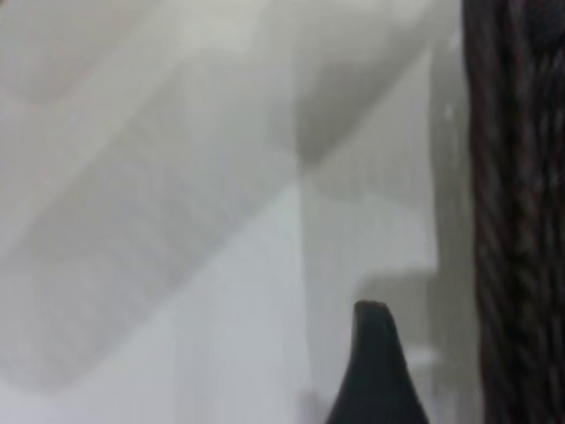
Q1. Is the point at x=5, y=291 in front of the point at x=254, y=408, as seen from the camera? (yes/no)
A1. no

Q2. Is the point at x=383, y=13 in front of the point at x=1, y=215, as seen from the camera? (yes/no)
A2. yes

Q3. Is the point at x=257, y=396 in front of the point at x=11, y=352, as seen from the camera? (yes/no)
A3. yes

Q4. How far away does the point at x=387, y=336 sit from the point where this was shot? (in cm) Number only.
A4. 11

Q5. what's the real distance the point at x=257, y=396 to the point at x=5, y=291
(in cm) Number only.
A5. 14

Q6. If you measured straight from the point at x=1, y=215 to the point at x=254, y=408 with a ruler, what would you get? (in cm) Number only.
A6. 16

